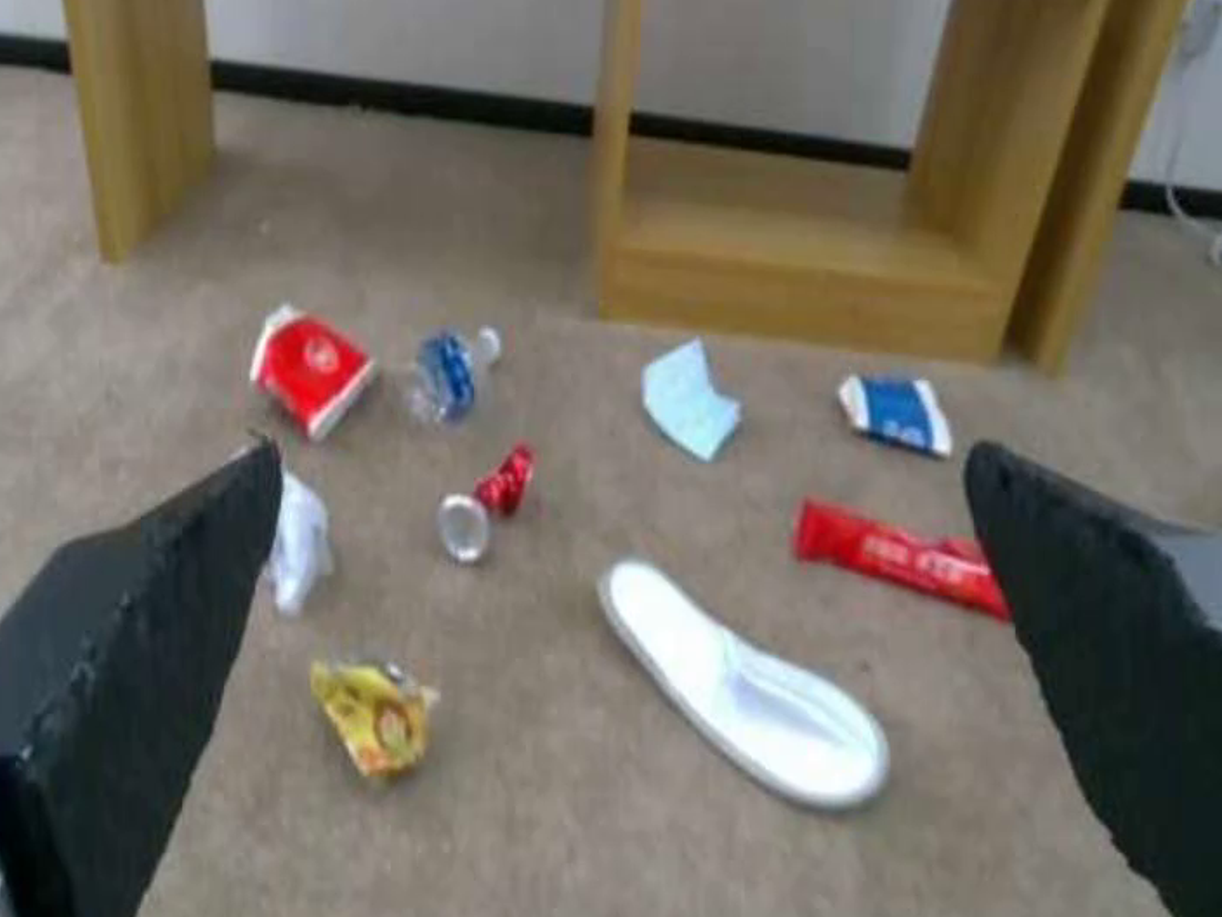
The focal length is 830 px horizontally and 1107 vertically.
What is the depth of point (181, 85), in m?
1.287
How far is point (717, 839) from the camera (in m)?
0.619
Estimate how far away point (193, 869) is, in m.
0.562
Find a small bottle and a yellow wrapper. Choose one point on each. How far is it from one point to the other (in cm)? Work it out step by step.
Small bottle: pixel (445, 379), depth: about 93.3 cm
Yellow wrapper: pixel (381, 709), depth: about 62.6 cm
Gap across the image: about 21.3 cm
Depth gap = 93.3 - 62.6 = 30.7 cm
Distance = sqrt(gap across the image^2 + depth gap^2) = sqrt(21.3^2 + 30.7^2) = 37.4 cm
